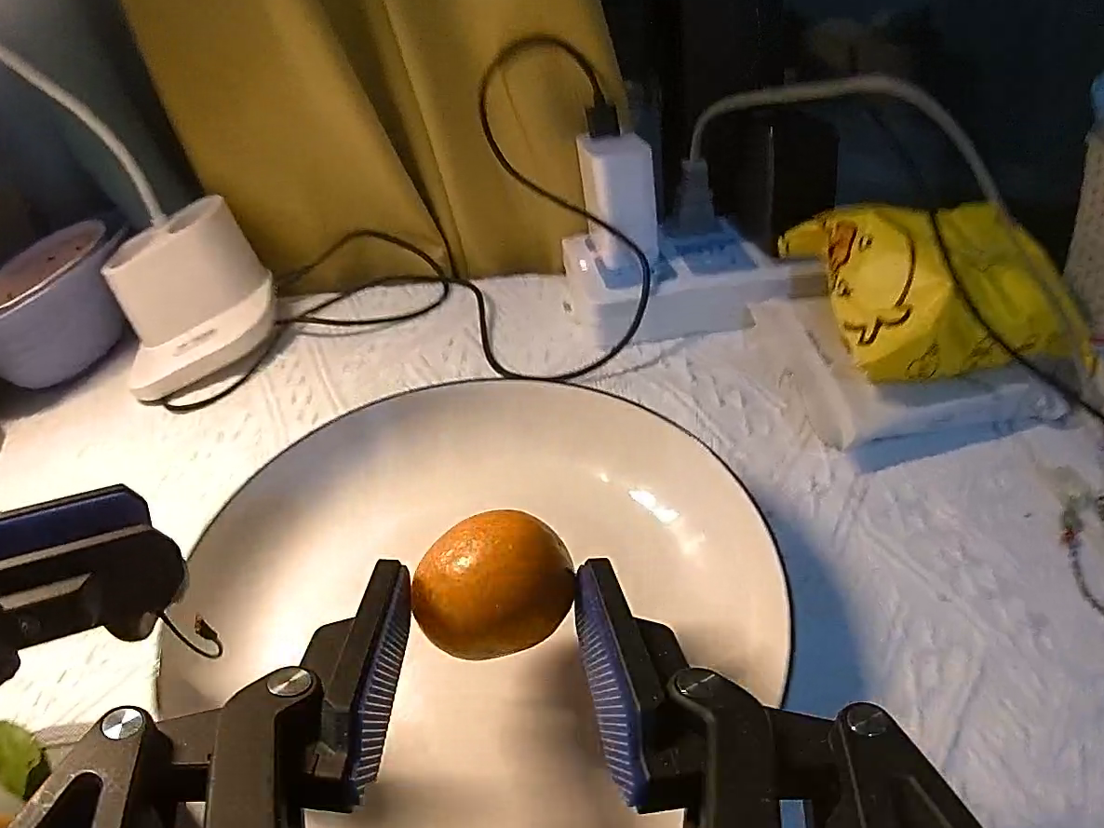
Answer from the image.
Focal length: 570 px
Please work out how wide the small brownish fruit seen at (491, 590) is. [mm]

35 millimeters, roughly.

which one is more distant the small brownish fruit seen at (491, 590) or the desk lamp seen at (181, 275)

The desk lamp, it's more distant.

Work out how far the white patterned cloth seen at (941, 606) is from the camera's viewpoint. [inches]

About 5.2 inches from the camera.

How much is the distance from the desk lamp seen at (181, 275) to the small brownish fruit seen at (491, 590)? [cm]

I'd say 28.4 centimeters.

